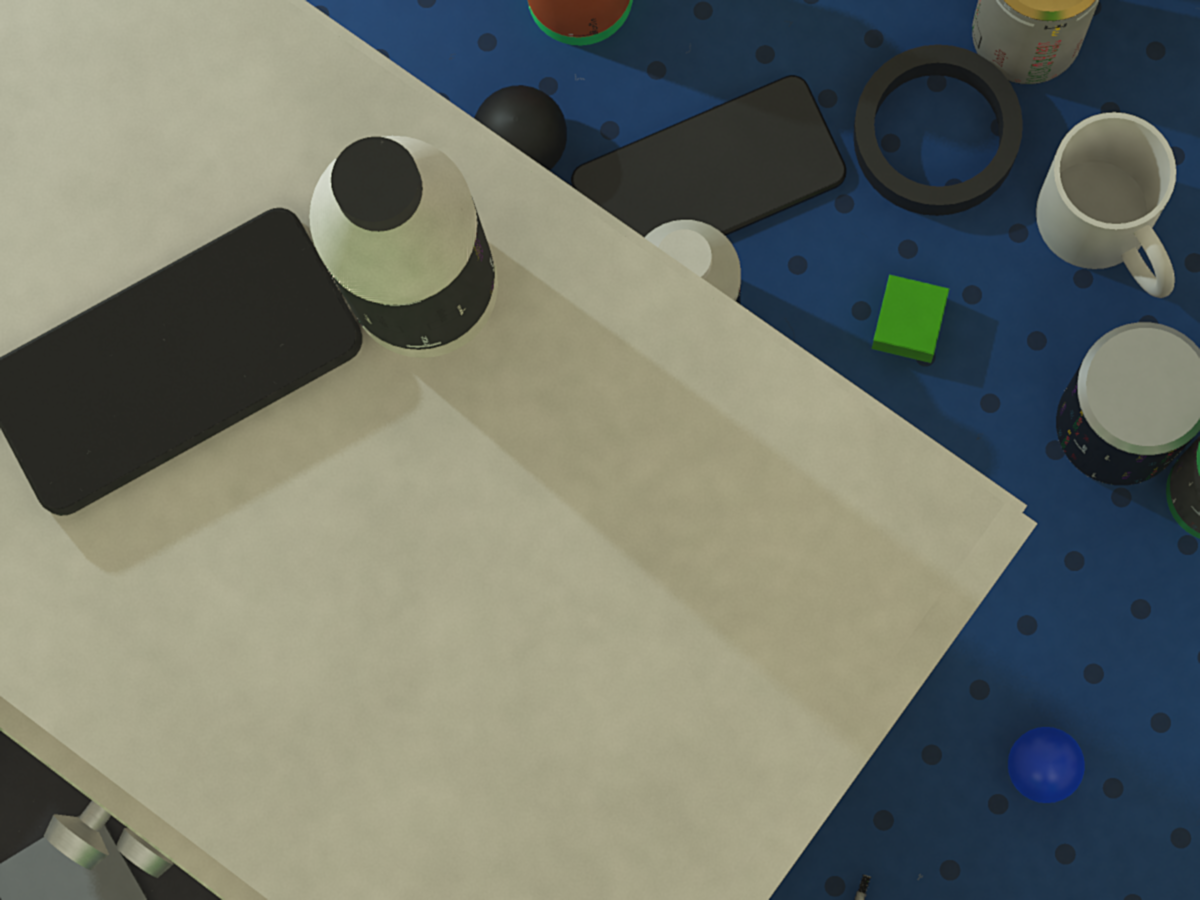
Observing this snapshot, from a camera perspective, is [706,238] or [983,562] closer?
[983,562]

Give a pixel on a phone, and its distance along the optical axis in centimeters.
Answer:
(173,361), 106.1 centimeters

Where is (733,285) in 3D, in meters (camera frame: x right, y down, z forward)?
(0.075, -0.092, 1.522)

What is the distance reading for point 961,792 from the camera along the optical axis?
1.559 m

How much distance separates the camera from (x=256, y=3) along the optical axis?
1.094 meters

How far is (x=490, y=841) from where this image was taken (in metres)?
1.030

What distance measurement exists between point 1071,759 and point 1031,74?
0.405 m

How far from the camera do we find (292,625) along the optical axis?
1048 millimetres

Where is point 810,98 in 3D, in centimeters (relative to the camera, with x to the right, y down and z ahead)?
(12.6, -21.0, 162.8)

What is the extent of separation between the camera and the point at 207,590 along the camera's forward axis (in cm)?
105.2

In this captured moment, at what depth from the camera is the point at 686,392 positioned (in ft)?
3.469

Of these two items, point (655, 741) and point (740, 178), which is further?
point (740, 178)

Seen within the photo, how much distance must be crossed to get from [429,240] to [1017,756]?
0.695m

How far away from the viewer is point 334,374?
41.94 inches

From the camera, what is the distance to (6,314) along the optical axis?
107.6 cm

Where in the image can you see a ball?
(1046, 765)

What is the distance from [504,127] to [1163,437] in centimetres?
41.8

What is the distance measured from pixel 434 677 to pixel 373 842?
0.218 ft

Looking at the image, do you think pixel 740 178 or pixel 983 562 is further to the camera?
pixel 740 178
